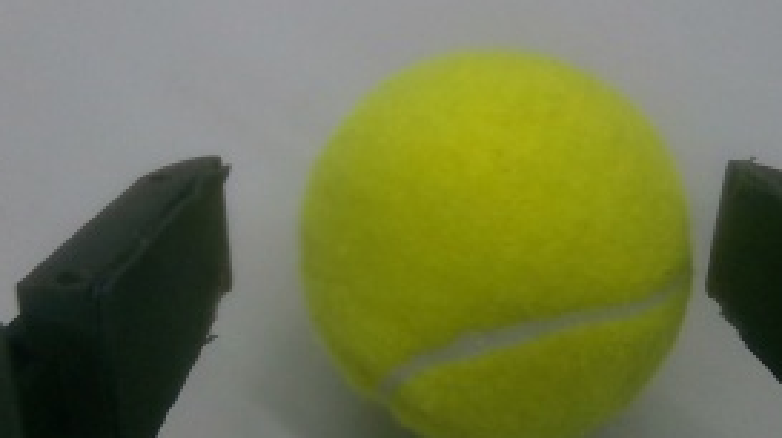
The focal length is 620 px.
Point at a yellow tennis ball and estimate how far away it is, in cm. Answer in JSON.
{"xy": [499, 241], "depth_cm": 8.5}
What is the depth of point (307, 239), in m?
0.098
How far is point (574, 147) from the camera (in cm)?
8.9
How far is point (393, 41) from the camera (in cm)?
18.9
